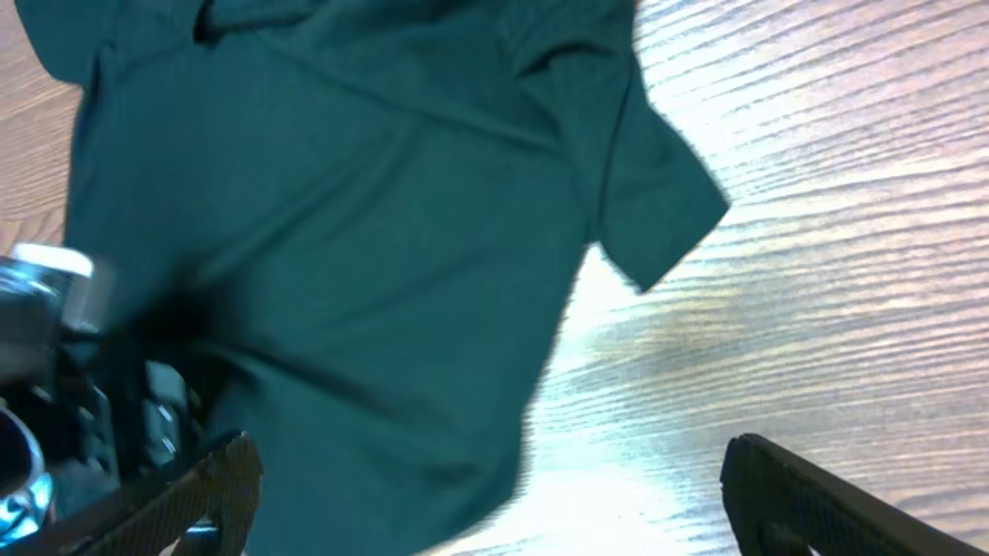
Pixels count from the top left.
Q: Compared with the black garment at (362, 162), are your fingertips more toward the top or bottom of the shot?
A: The fingertips are closer to the bottom edge than the black garment at (362, 162).
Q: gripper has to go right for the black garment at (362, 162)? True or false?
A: false
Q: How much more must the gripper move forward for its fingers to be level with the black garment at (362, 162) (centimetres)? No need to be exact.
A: To be level with the black garment at (362, 162), the gripper must still advance 26 centimetres.
